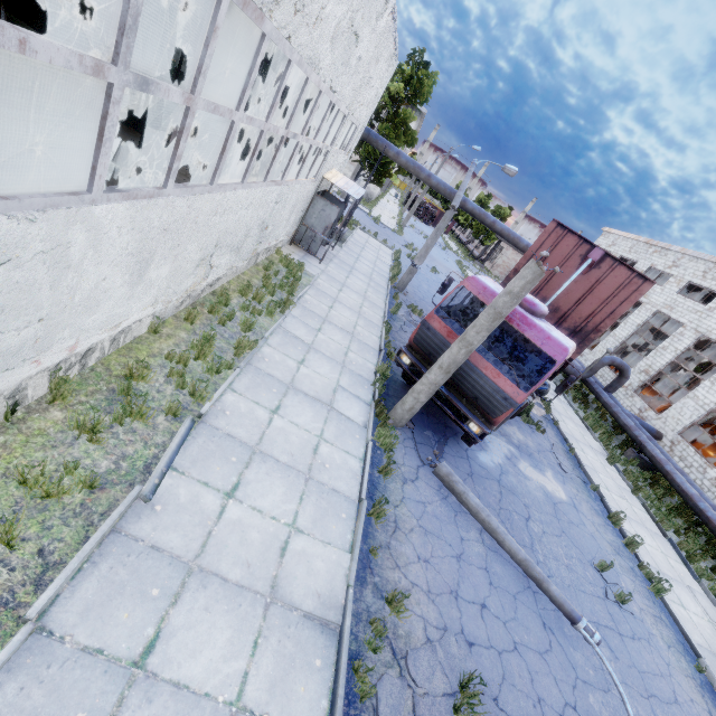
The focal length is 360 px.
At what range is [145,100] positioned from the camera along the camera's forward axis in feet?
49.1

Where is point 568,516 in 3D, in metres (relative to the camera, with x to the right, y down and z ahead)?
(5.88, 4.41, 9.98)

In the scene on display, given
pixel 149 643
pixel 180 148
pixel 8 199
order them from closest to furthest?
pixel 8 199 < pixel 149 643 < pixel 180 148

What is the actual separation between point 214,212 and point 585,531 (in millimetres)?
12030

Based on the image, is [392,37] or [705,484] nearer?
[392,37]

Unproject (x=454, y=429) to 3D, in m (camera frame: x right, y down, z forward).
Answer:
(2.78, 2.04, 10.29)

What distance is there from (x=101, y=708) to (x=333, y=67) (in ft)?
36.2

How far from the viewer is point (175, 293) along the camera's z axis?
273 inches

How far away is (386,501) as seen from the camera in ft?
19.7

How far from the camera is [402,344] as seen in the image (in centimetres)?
1316

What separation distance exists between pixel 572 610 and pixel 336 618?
5.00 metres

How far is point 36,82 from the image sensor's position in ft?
36.1

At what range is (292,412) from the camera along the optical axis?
712 cm

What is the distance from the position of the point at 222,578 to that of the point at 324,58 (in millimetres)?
9391

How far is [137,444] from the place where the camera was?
4922 millimetres

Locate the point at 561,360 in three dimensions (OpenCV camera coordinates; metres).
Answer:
(4.24, 0.06, 7.47)

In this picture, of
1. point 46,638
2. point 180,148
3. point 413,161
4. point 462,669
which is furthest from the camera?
point 413,161

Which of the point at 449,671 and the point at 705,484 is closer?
the point at 449,671

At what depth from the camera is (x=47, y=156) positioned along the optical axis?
9.45 m

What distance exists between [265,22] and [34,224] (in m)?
4.06

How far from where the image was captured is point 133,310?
577 centimetres

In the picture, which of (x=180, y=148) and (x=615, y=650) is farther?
(x=615, y=650)

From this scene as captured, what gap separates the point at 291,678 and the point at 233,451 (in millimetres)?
2963
